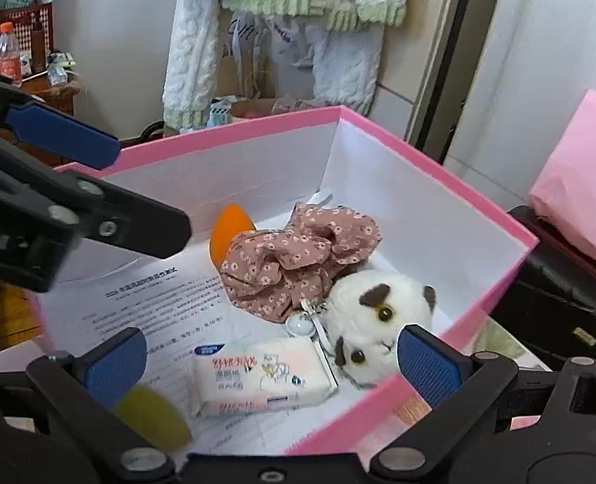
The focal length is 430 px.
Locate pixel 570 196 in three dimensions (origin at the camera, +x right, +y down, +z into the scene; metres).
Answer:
(0.497, -0.080, 0.683)

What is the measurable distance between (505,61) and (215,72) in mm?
645

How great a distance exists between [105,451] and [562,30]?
3.126 ft

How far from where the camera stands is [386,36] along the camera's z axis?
108.7 cm

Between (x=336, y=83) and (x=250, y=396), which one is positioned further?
(x=336, y=83)

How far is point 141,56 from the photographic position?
1337 mm

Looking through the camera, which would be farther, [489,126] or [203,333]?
[489,126]

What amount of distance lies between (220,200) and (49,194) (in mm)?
247

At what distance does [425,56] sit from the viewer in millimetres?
1036

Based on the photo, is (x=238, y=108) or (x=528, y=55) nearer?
(x=528, y=55)

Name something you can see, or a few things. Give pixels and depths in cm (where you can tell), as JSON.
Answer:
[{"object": "tissue pack", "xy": [265, 376], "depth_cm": 25.5}, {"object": "pink box", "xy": [358, 423]}, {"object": "yellow-green soft ball", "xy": [153, 414]}]

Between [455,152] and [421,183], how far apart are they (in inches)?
28.17

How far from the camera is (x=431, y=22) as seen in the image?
0.979m

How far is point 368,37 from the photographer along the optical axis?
1.055 meters

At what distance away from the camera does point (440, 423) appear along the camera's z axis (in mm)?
66

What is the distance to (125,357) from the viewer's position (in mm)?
112

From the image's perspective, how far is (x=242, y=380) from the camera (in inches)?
9.81

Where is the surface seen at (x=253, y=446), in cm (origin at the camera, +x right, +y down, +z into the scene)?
(-2.5, 12.2, 23.9)
